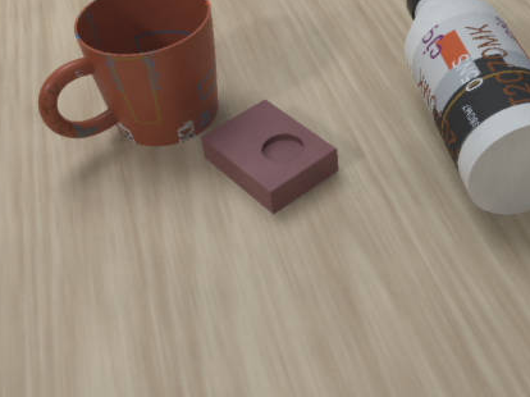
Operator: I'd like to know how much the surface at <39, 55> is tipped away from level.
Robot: approx. 0 deg
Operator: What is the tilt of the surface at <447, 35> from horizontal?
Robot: approx. 29 deg
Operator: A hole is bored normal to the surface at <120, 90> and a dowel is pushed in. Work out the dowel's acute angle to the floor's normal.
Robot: approx. 85 deg
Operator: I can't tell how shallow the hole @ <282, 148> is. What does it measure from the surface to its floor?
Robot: approx. 0.5 cm
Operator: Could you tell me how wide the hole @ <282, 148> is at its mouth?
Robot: approx. 2.4 cm
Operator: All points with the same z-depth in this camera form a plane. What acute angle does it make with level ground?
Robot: approx. 45 deg
